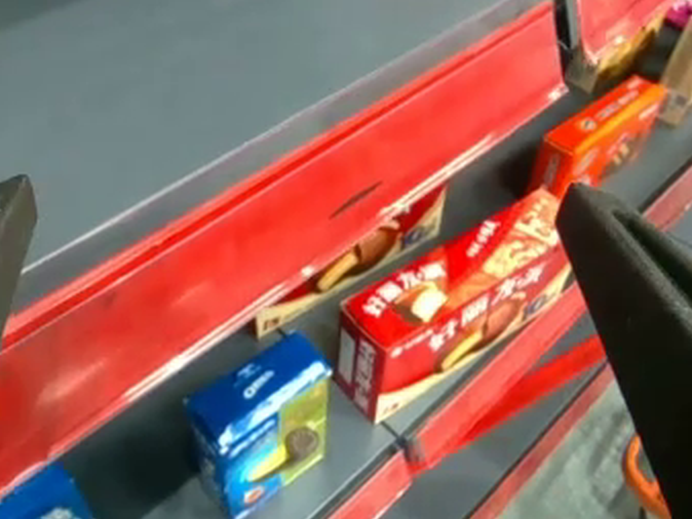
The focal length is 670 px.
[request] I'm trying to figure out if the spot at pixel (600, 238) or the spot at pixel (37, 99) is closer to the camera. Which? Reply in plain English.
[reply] Depth-wise, of the spot at pixel (600, 238) and the spot at pixel (37, 99), the nearer is the spot at pixel (600, 238).
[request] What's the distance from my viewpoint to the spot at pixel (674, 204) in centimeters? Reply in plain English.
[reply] The spot at pixel (674, 204) sits 86.0 cm from the camera.
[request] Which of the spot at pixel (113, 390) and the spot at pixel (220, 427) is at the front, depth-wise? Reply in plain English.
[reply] Between the spot at pixel (113, 390) and the spot at pixel (220, 427), the one that comes first in depth is the spot at pixel (113, 390).
